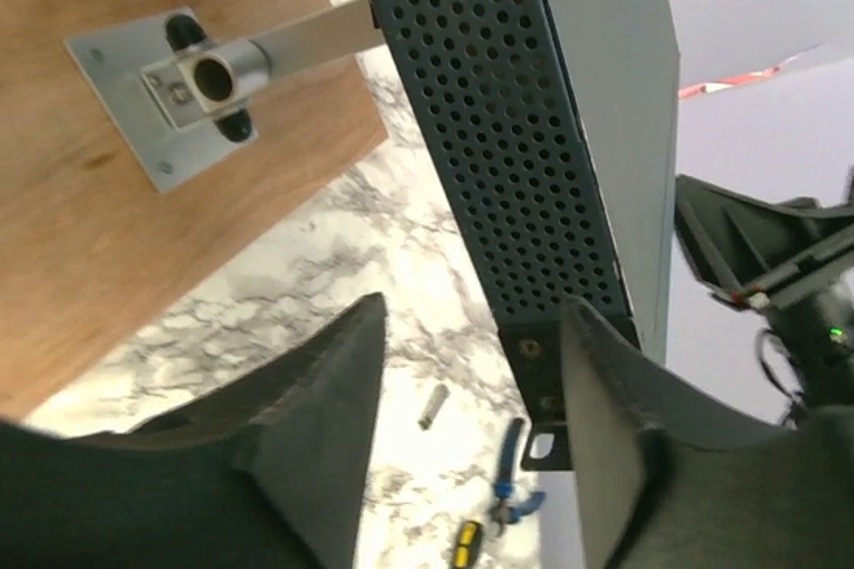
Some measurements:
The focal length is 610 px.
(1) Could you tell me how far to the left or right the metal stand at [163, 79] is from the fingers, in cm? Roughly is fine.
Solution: Approximately 20 centimetres to the left.
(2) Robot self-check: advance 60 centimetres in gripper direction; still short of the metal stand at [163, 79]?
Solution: No.
